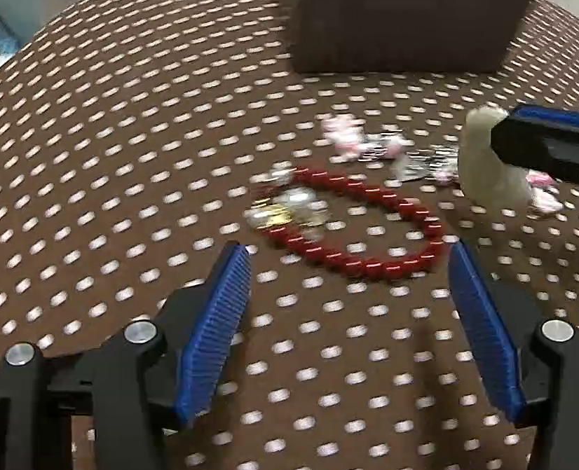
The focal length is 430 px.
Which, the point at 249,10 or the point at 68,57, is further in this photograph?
the point at 249,10

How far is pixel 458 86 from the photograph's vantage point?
22.4 centimetres

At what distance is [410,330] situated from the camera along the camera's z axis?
0.488ft

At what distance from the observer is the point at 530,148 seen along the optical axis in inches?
4.71

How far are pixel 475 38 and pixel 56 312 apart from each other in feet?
0.80

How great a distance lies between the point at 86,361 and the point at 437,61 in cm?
22.6

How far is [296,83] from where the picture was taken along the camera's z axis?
208 mm

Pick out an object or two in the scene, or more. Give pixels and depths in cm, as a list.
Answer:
- red beads [368,225]: 17.0 cm

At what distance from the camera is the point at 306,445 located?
0.12 metres

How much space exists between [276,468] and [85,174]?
0.430ft

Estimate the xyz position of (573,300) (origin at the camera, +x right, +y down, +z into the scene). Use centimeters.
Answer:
(12.0, 3.5, 15.8)

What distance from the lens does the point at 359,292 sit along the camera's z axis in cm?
15.5

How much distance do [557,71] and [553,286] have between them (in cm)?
18.2

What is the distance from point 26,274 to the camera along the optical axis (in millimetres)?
141

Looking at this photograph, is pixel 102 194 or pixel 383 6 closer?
pixel 102 194

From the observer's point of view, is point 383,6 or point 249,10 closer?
point 383,6

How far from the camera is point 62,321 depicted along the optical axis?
0.14 m

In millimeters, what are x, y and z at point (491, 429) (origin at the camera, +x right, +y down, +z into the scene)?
(66, 72, 130)
